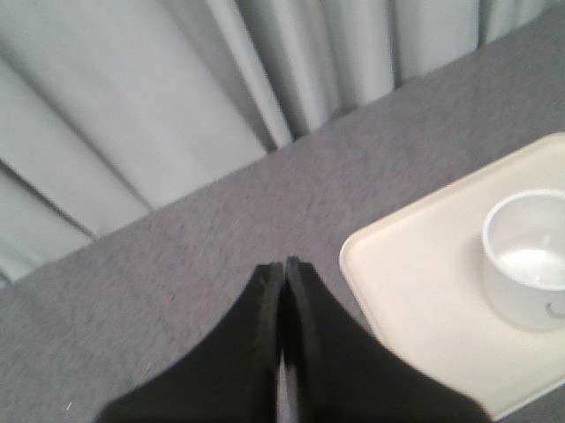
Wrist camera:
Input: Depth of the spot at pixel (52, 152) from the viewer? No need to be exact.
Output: 21 inches
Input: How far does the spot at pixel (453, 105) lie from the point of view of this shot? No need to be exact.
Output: 24 inches
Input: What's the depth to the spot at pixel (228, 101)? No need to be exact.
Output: 23 inches
